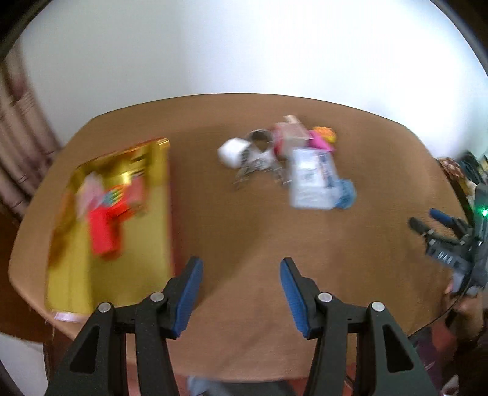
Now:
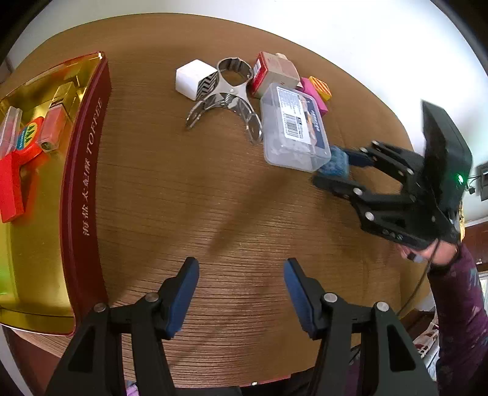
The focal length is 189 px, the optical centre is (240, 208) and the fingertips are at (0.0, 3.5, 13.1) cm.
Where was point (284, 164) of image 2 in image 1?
[306, 205]
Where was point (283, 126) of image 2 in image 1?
[303, 178]
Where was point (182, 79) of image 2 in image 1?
[225, 154]
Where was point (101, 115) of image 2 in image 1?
[173, 183]
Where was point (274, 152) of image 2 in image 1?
[297, 198]
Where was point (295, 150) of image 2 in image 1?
[313, 194]
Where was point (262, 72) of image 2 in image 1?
[281, 139]
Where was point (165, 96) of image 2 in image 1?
[215, 168]
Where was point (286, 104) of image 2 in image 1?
[302, 160]
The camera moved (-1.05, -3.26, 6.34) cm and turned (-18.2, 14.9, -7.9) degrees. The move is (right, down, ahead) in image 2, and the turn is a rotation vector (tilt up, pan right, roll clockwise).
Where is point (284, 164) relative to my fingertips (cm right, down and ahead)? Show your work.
In image 1: (306, 205)
Lens distortion: too large to triangulate
Estimated depth ~ 17.0 cm
Right of the camera ~ 4.1 cm
Down from the camera ~ -4.2 cm
Offset = (right, down, depth) - fingertips = (4.1, -4.2, 17.0) - (0.0, 3.5, 13.1) = (4.1, -7.7, 3.9) cm
Would the fingertips close on that exact spot? no
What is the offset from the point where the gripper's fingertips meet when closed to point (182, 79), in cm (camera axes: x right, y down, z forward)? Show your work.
In image 1: (225, 154)
Lens distortion: too large to triangulate
Estimated depth ~ 14.3 cm
Right of the camera ~ -5.6 cm
Down from the camera ~ -12.5 cm
Offset = (right, down, depth) - fingertips = (-5.6, -12.5, 14.3) - (0.0, 3.5, 13.1) = (-5.6, -16.0, 1.2) cm
Would the fingertips close on that exact spot? no
